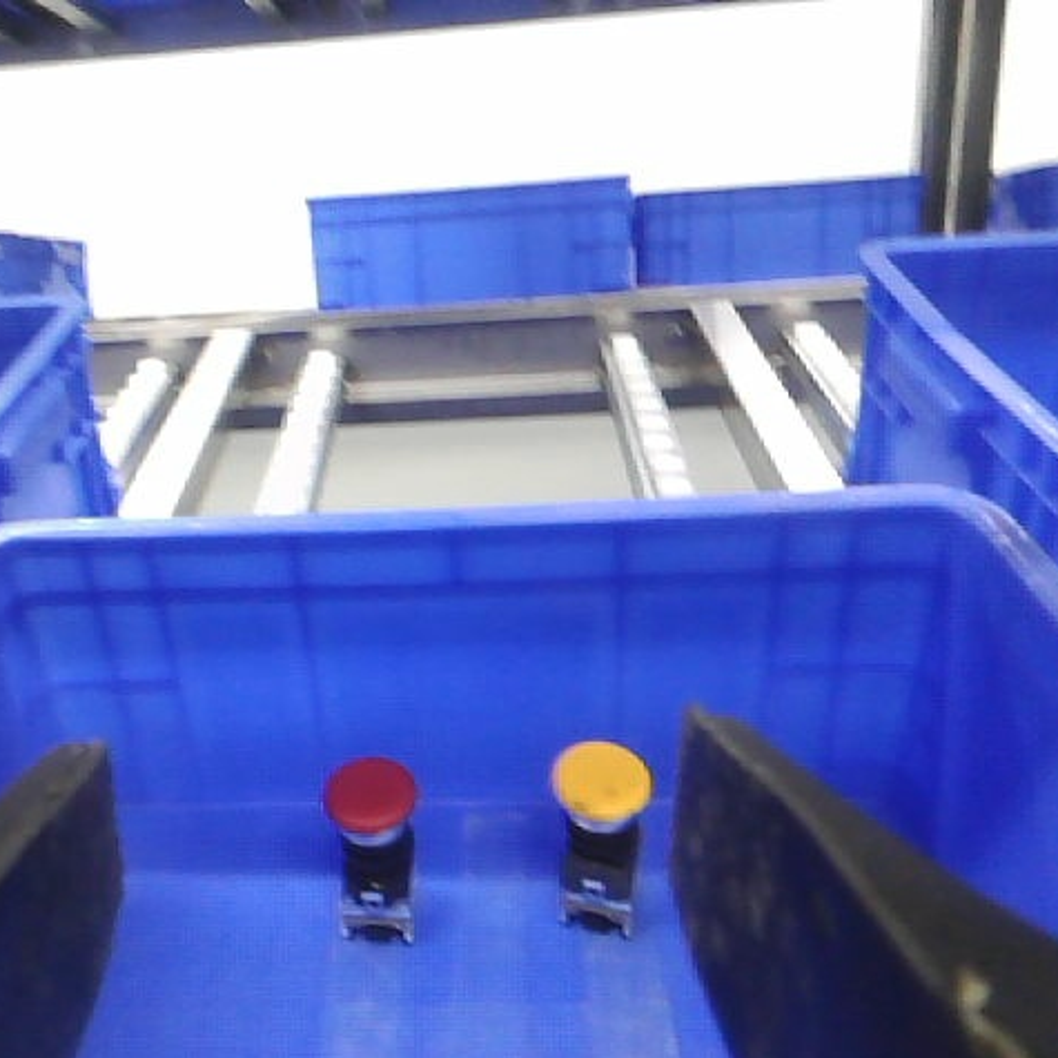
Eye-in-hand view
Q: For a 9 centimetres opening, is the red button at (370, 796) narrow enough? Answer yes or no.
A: yes
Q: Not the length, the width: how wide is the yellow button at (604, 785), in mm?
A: I'd put it at 37 millimetres.
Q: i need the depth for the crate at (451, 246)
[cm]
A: That's 131.4 centimetres.
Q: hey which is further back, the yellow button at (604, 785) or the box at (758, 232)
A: Looks like the box.
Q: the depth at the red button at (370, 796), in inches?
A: Roughly 16.9 inches.
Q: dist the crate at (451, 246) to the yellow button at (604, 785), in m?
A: Around 0.988 metres, point to point.
